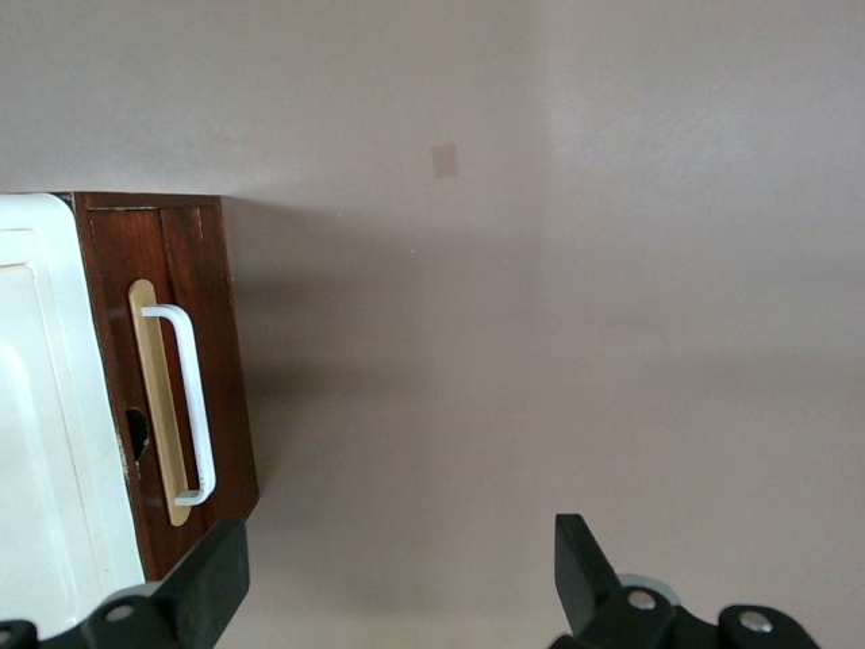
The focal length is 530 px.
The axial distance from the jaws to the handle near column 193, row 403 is 0.251 meters.
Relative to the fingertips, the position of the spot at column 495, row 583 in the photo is lower.
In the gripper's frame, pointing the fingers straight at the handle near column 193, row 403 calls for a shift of 0.180 meters to the left and 0.046 meters down.
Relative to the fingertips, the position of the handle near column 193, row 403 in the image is higher.
